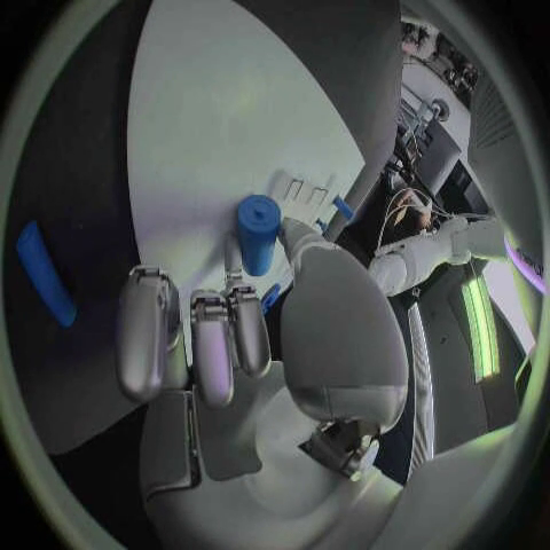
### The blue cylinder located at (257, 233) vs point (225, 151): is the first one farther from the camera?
Yep

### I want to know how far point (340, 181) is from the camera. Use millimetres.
Roughly 234 mm.

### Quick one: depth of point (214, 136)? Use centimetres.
It's 6.7 cm away.

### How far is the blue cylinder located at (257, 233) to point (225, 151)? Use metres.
They're about 0.051 m apart.

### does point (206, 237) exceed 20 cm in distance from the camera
Nope

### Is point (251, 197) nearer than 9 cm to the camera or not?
Nope

